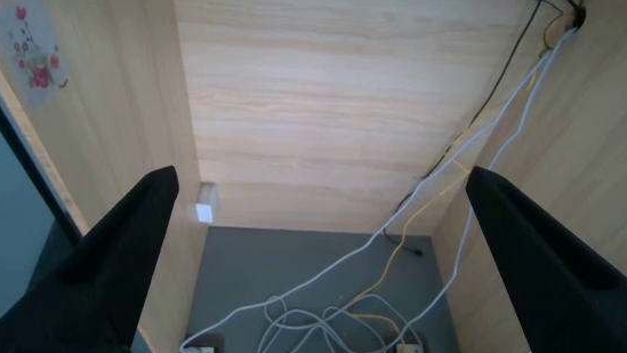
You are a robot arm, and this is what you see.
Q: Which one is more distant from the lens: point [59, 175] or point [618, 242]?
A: Point [618, 242]
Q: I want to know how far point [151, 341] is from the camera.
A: Approximately 0.709 m
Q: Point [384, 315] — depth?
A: Approximately 1.067 m
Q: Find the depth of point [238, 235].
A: Approximately 1.173 m
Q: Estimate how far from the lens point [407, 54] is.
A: Approximately 0.811 m
